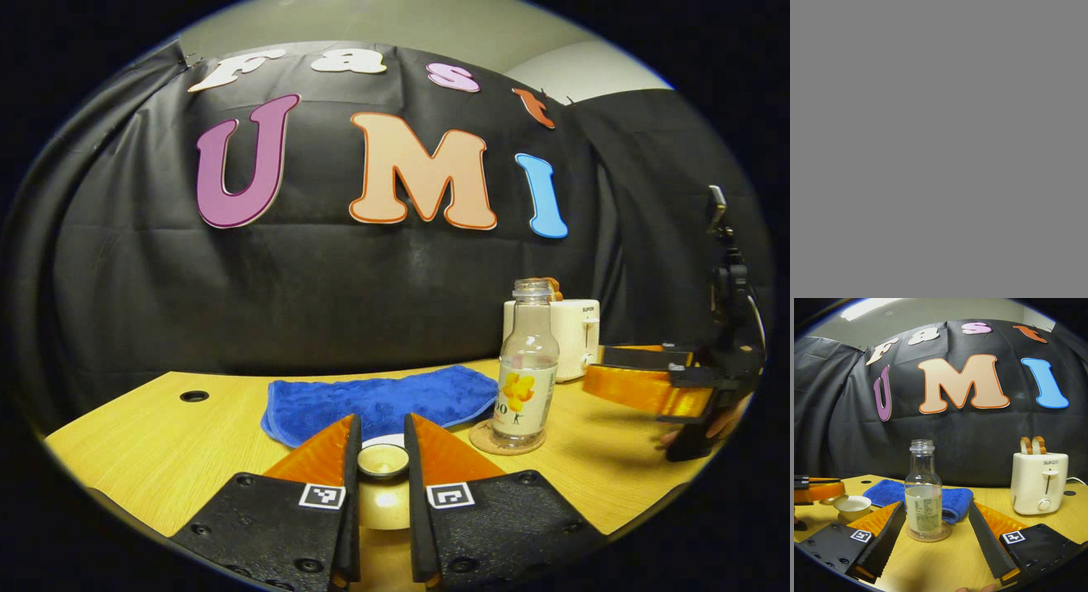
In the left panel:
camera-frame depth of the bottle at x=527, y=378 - 8.2in
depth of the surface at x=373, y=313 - 20.7in
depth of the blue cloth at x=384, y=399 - 12.5in
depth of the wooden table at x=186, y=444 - 7.0in
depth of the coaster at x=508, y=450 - 8.2in
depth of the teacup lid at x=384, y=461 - 3.8in
